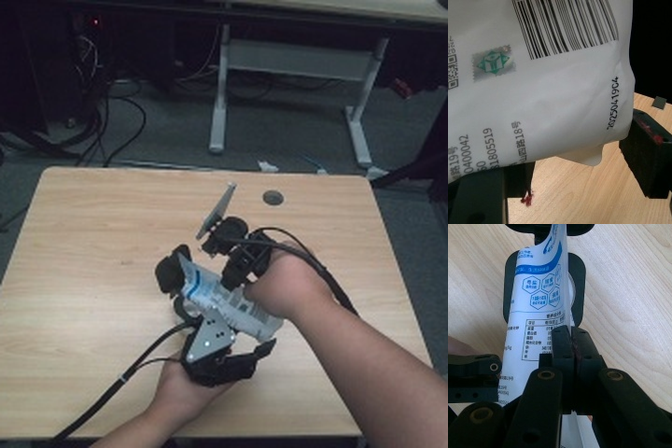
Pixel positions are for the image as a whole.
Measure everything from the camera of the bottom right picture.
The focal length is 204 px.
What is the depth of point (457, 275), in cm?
26.1
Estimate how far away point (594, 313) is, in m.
0.27
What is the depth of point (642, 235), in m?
0.26
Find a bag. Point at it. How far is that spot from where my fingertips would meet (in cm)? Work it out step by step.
Where the fingertips would meet: pixel (567, 347), depth ≈ 11.2 cm
Bag: pixel (540, 284), depth ≈ 13.4 cm
Ahead = object depth − fingertip depth = 13.4 − 11.2 = 2.2 cm
Right of the fingertips ≈ -1.6 cm
Down from the fingertips ≈ -4.1 cm
Total distance = √(ahead² + right² + down²) = √(2.2² + (-1.6)² + (-4.1)²) = 4.9 cm
